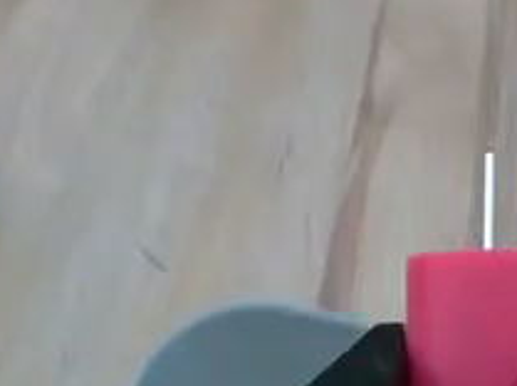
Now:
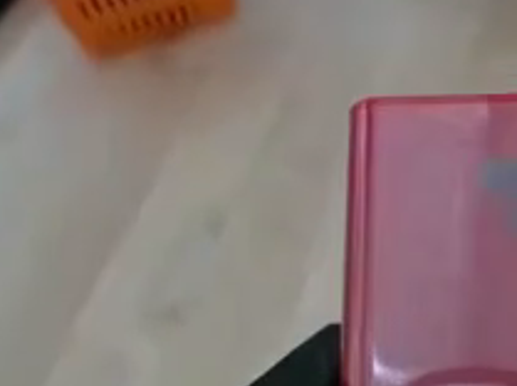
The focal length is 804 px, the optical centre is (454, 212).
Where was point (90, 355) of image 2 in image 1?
out of view
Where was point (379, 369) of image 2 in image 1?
moved
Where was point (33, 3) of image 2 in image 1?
out of view
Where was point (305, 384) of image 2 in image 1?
on the gripper
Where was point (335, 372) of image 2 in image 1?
on the gripper
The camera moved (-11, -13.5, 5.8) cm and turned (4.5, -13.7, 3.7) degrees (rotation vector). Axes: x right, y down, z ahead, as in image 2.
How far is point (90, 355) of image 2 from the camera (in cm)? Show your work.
In image 1: out of view, so can't triangulate
Depth by eye: about 33.6 cm
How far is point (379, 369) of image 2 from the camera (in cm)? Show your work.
In image 1: it moved, so can't triangulate
Depth by eye: about 8.6 cm
